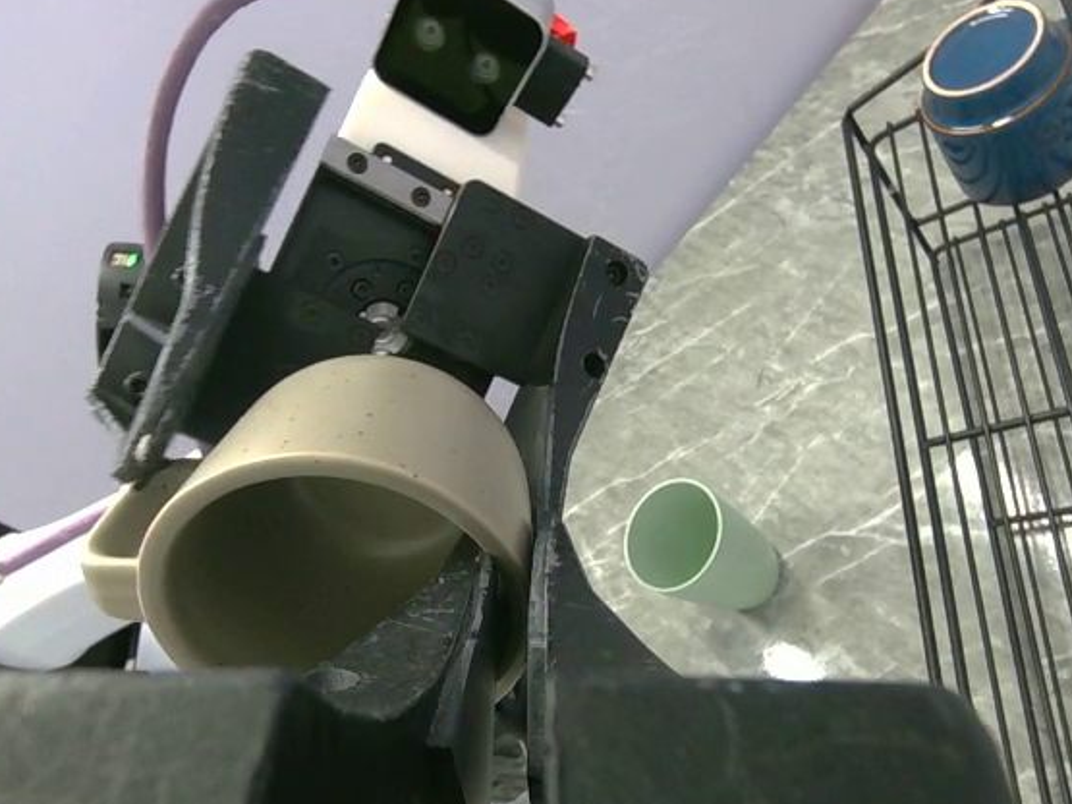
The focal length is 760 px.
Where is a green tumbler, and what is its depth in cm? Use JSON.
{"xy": [692, 547], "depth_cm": 55.4}
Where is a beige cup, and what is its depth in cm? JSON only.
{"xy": [267, 551], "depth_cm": 15.0}
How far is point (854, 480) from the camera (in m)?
0.545
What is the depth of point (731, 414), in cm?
64.2
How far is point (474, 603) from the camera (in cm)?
10.0
